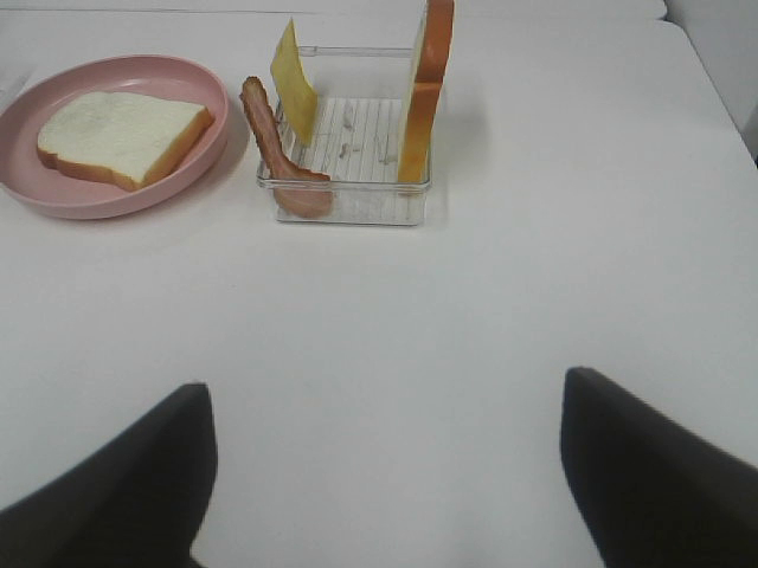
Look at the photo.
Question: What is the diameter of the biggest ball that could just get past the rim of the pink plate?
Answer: 8 in

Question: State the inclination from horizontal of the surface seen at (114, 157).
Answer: 2 deg

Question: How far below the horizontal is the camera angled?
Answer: 52 deg

